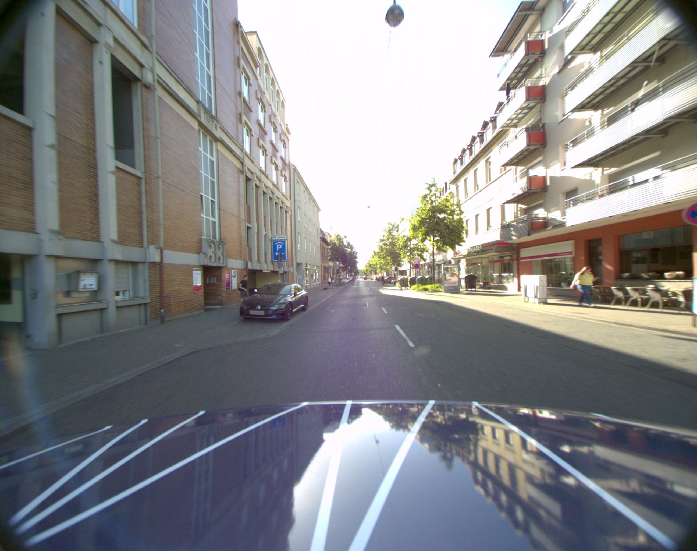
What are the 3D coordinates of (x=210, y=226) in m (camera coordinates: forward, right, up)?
(11.62, -6.64, 2.46)

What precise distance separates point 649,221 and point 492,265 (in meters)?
12.5

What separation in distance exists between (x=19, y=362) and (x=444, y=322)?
11.1 m

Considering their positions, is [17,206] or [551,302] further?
[551,302]

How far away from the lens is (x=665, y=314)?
29.9 ft

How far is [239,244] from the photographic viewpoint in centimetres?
1405

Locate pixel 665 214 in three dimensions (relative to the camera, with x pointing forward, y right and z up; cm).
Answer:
(903, 1166, 236)

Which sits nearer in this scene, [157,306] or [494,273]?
[157,306]

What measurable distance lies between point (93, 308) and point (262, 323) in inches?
184

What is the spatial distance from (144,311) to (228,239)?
585 cm

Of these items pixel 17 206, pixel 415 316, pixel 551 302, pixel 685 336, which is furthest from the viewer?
pixel 551 302

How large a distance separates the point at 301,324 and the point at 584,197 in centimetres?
1576

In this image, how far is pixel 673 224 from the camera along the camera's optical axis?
9372mm

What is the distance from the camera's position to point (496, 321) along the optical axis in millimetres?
9200

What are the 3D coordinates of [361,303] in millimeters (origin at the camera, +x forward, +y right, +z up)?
(16406, 786, -1695)

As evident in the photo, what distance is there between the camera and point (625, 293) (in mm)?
10931

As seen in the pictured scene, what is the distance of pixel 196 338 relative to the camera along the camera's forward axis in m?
7.24

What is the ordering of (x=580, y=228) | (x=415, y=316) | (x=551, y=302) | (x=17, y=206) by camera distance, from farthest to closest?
1. (x=551, y=302)
2. (x=580, y=228)
3. (x=415, y=316)
4. (x=17, y=206)

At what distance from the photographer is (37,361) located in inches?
199

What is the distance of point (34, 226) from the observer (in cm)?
523

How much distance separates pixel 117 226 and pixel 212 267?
4.02 meters

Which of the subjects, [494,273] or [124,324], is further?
[494,273]

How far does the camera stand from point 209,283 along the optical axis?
12.1m
